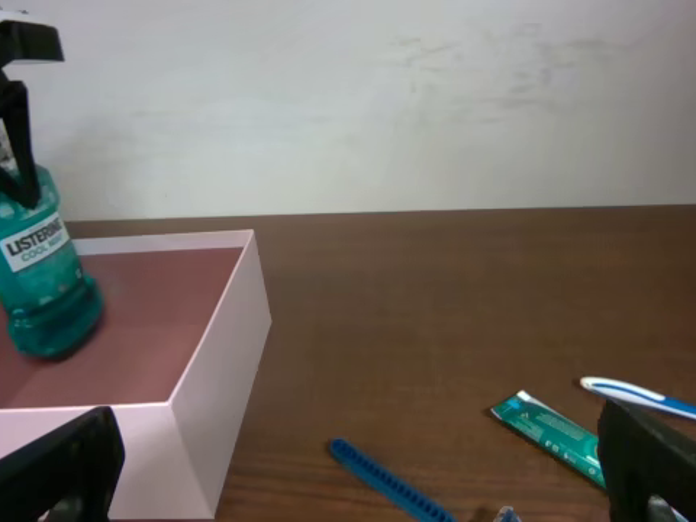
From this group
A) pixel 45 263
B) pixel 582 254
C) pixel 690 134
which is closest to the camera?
pixel 45 263

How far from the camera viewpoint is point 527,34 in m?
0.513

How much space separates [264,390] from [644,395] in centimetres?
26.2

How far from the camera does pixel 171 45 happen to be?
565mm

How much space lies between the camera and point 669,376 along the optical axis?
0.332 meters

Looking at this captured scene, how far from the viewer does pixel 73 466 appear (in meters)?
0.079

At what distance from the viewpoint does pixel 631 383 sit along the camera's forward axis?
32.9 centimetres

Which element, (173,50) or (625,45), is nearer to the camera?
(625,45)

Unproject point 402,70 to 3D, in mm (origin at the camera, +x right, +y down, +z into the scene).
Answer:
(63, -223, 547)

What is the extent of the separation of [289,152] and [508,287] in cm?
32.7

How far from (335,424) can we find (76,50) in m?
0.565

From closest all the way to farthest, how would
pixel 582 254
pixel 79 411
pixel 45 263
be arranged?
1. pixel 79 411
2. pixel 45 263
3. pixel 582 254

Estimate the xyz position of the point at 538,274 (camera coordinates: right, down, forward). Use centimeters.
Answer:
(18.8, 1.4, 46.4)

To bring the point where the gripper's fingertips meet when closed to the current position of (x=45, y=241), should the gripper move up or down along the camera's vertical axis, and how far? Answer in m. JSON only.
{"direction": "up", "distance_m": 0.049}

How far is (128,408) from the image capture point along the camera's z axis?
21.4cm

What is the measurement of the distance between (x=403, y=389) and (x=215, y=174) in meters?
0.428

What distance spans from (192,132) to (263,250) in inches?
7.64

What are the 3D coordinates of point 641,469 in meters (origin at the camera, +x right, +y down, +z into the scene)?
(0.050, 0.036, 0.080)

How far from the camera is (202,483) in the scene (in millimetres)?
248

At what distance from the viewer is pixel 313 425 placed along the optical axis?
319 mm

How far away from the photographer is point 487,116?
0.561m

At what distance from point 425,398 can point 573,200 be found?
1.293 feet

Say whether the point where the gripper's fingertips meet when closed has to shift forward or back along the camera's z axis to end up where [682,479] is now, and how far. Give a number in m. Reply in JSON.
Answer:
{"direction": "back", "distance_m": 0.024}

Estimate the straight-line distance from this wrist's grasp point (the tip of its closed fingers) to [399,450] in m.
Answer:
0.220

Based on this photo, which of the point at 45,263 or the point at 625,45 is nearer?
the point at 45,263

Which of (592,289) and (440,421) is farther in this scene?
(592,289)

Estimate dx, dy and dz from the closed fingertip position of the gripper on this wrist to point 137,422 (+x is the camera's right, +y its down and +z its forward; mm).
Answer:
(-98, 41, 123)
